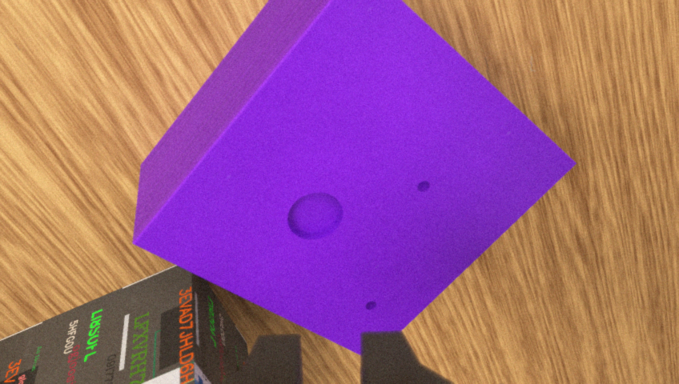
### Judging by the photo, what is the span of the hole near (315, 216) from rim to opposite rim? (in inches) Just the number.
0.7

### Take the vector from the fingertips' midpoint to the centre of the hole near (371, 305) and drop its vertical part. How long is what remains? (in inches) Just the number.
3.0

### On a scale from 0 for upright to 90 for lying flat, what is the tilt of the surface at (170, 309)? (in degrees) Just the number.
0

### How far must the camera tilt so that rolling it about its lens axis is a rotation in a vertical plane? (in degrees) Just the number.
56

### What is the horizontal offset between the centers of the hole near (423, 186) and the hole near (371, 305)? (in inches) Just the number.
2.1

